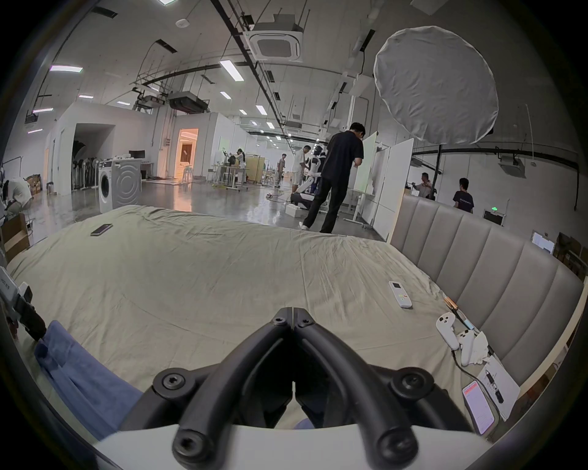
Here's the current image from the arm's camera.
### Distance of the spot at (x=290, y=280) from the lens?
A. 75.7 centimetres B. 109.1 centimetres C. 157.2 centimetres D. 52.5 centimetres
D

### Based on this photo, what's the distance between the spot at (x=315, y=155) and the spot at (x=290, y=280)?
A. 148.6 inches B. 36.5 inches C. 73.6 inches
A

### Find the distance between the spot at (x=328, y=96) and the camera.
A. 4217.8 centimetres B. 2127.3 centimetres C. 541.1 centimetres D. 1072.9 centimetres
C

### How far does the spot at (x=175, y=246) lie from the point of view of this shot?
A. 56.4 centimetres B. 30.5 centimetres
A

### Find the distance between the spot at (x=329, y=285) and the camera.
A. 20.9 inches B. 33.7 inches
A

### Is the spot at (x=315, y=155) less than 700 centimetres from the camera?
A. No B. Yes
B

